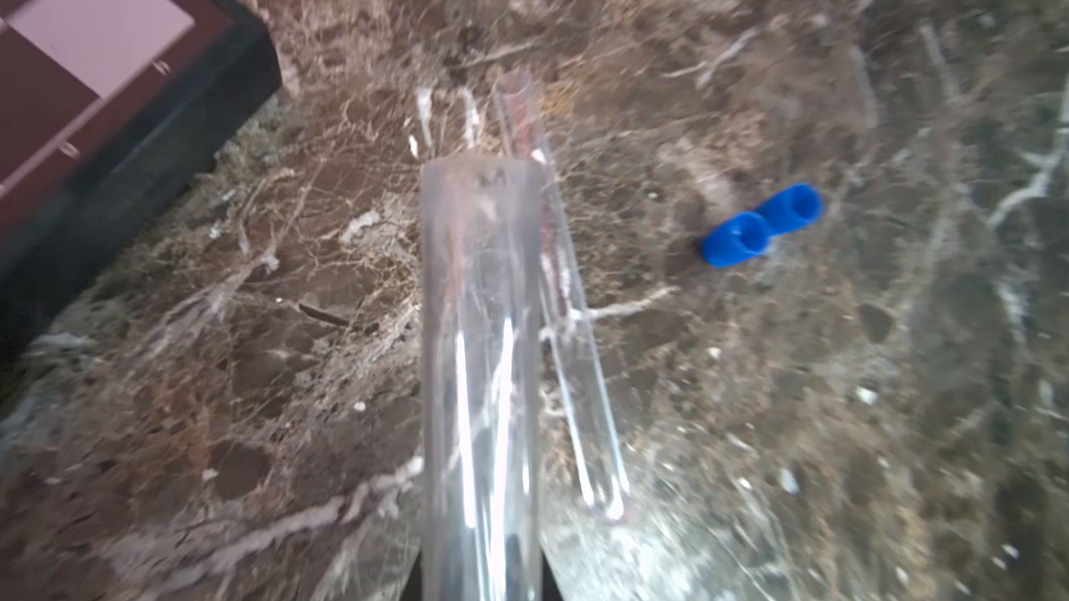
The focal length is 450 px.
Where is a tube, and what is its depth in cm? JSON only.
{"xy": [589, 416], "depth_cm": 15.7}
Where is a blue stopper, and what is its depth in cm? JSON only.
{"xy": [735, 242], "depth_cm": 16.2}
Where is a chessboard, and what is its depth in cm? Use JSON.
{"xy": [44, 56], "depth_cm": 12.0}
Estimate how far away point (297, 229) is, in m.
0.15
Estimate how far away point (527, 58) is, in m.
0.18
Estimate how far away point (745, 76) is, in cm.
20.4
